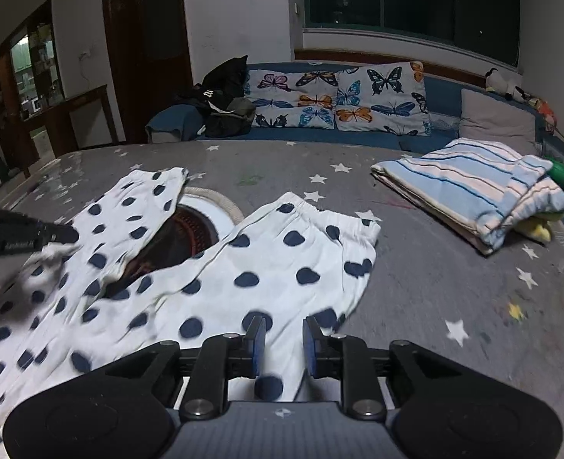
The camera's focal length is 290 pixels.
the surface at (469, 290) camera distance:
8.3 inches
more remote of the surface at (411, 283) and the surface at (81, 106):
The surface at (81, 106)
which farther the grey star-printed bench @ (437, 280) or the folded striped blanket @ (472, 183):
The folded striped blanket
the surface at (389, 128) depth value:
59.2 inches
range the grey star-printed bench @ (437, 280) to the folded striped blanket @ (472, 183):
5.4 inches
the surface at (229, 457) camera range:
1.5 inches
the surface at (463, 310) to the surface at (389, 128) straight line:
60.3 inches
